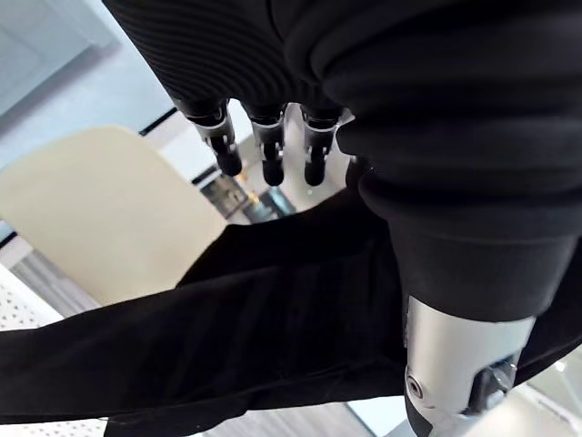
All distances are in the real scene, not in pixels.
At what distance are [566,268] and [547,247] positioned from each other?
0.084 m

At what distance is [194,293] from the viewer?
0.145 metres

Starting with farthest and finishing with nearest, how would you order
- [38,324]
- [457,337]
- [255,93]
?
[38,324]
[255,93]
[457,337]

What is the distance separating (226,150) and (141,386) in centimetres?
12.2

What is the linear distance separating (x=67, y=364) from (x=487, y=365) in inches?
6.57

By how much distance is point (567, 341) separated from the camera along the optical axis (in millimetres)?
110

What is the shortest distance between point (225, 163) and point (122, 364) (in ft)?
0.373

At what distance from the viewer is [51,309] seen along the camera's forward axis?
28.1 cm

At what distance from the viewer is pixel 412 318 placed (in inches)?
2.87

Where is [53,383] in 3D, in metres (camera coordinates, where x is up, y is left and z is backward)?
(-0.072, 0.114, -0.126)

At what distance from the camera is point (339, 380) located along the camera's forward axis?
12.4 cm

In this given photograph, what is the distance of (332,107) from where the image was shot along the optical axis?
0.352 ft

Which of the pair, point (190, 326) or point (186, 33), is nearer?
point (186, 33)

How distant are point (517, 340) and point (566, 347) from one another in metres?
0.077

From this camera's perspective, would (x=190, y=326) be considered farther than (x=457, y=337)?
Yes

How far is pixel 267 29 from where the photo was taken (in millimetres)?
66

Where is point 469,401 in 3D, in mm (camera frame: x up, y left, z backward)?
(-48, -47, -76)

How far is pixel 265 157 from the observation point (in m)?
0.172

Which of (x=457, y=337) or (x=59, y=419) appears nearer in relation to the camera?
(x=457, y=337)

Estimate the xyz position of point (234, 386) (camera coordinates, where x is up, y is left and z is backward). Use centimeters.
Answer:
(-7.5, 3.1, -13.1)

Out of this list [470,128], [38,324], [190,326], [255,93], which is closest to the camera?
[470,128]

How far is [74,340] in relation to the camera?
13.2cm

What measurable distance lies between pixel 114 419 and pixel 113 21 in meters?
0.517
